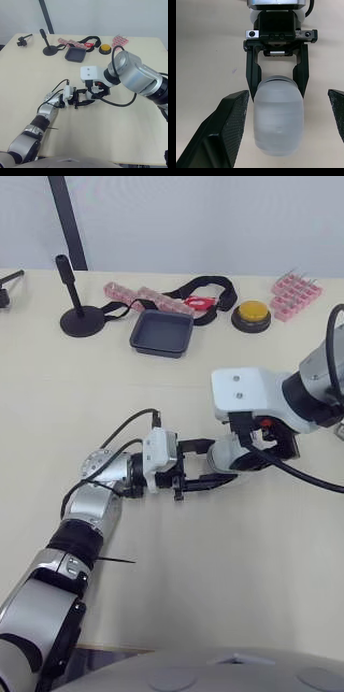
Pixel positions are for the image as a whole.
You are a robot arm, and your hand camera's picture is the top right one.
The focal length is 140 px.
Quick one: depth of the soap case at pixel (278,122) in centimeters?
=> 11.0 cm
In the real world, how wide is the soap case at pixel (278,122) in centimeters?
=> 4.4 cm
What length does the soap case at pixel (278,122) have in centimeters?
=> 7.1 cm
